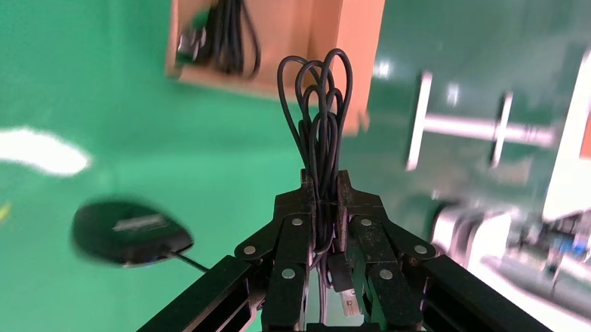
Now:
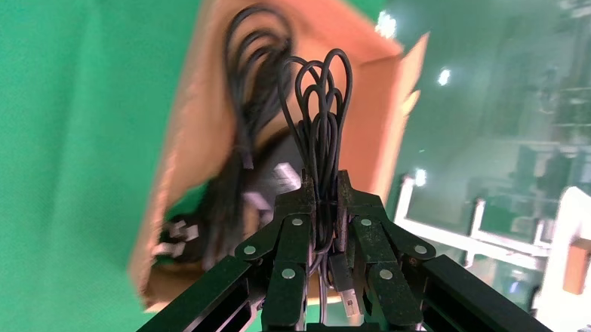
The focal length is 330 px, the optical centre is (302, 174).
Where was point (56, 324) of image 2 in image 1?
[140, 117]
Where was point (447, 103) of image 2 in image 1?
out of view
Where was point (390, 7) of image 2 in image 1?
out of view
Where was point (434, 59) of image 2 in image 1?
out of view
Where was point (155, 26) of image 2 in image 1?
out of view
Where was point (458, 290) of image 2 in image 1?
on the gripper
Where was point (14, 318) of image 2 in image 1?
[114, 110]
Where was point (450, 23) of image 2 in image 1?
out of view
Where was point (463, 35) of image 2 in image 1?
out of view
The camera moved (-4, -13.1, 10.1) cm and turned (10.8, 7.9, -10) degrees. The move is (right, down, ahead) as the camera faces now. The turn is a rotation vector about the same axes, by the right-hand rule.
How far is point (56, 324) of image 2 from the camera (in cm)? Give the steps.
In image 1: (140, 117)
Lens distortion: small
Without the rotation = (140, 117) rotated by (-10.8, -7.9, 10) degrees = (92, 145)
Shift in y = 145 - 324 = -179 px
Pixels from centre = 145 - 174 = -29 px
Depth = (focal length * move down - pixels from centre * move ahead) / shift = (330 * (-13.1) - (-29) * 10.1) / (-179) = (-4323 - (-292.9)) / (-179) = -4030.1 / (-179) = 22.5 cm
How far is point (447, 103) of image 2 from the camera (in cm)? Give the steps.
In image 1: out of view, so can't triangulate
Depth by eye ~ 51.0 cm
